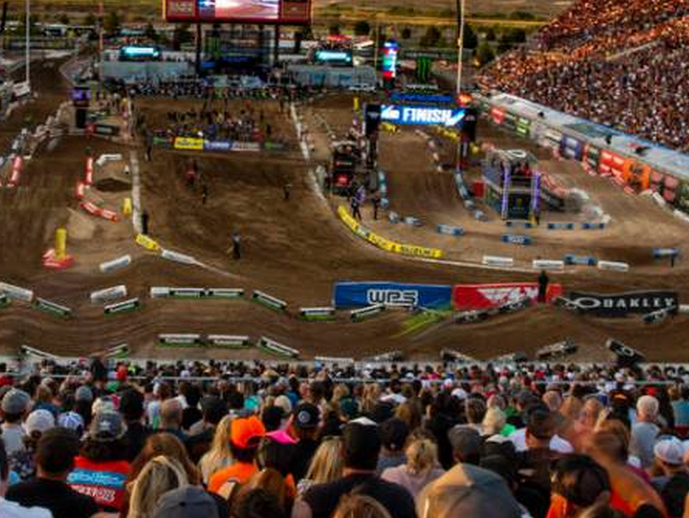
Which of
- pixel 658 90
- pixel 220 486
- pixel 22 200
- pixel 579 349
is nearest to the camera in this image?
pixel 220 486

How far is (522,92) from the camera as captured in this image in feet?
245

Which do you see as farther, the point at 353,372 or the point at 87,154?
the point at 87,154

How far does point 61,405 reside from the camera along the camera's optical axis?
12177mm

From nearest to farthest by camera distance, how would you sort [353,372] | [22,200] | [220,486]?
[220,486] < [353,372] < [22,200]

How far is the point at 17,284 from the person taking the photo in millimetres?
30526

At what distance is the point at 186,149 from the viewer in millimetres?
53231

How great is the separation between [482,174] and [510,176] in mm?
8010

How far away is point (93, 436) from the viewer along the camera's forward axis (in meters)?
7.21

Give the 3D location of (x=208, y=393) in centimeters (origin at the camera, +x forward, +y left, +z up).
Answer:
(1518, 230, -223)

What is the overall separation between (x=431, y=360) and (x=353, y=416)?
51.3 feet

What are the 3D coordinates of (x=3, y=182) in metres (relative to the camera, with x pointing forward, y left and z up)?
(42.83, 16.83, 3.74)

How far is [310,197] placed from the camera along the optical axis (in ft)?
148

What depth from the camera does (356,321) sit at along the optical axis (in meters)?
29.4

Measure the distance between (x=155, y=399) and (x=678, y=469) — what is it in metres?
8.04

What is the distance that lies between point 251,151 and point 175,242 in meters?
18.7

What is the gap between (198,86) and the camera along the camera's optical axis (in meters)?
73.3

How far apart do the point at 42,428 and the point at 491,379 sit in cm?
1139

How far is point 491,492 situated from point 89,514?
3.59 m

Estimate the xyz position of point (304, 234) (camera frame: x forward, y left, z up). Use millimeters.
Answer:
(39146, 1797, 1071)

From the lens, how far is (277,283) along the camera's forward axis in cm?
3274

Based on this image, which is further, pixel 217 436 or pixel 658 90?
pixel 658 90

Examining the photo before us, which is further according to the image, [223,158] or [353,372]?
[223,158]
